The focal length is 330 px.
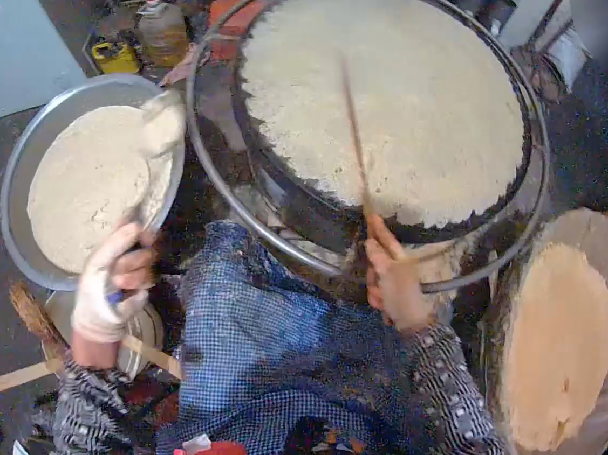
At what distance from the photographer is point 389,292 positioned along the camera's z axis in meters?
0.431

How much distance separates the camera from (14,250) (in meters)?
0.570

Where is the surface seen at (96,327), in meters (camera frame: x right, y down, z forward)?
(-0.224, 0.105, 0.293)

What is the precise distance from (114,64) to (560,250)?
5.251 feet

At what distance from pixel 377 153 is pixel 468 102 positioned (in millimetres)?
256

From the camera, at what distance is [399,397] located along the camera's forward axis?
36.3 centimetres

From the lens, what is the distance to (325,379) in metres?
0.420

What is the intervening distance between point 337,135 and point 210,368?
0.423 metres

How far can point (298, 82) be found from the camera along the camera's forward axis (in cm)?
54.8

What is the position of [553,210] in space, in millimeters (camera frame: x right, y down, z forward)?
(598, -47, 632)

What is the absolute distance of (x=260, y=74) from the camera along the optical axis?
1.804ft

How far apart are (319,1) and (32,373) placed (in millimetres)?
1000

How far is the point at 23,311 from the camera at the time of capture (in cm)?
49.4

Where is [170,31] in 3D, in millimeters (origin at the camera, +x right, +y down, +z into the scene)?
(-461, -687, 940)

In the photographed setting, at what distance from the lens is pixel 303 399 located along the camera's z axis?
0.416m

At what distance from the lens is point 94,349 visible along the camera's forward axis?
0.297 meters

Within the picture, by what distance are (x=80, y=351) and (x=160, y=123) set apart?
379 millimetres

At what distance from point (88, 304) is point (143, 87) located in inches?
31.64
